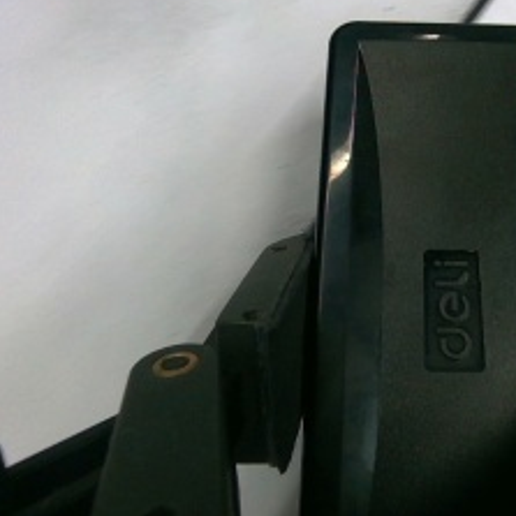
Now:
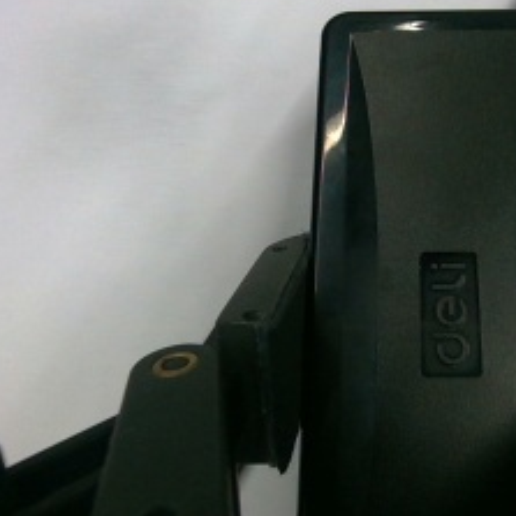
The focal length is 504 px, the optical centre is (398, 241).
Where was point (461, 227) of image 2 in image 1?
moved
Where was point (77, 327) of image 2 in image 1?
[72, 212]
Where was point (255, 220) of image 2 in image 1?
[258, 124]
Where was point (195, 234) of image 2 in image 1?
[198, 133]
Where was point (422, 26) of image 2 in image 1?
moved
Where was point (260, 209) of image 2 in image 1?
[263, 114]
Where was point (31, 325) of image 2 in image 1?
[22, 208]
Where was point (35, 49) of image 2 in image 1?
out of view
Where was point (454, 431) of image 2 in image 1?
moved
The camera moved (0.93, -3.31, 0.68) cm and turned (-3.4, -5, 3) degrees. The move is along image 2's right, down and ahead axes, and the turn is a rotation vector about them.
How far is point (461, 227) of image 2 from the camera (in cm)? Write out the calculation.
Same point in image 1: it moved, so can't triangulate
Depth by eye ≈ 8.0 cm
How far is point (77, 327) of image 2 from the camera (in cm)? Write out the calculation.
Same point in image 1: (72, 212)
Lens distortion: small
Corrected for the turn = (72, 212) rotated by (3.4, 5, -3) degrees = (128, 199)
Disparity in y = 199 − 327 = -128 px
Pixels from centre = 199 − 241 = -42 px
Depth = (focal length × move down − pixels from centre × move ahead) / disparity = (504 × (-3.31) − (-42) × 0.68) / (-128) = (-1668.24 − (-28.56)) / (-128) = -1639.68 / (-128) = 12.8 cm
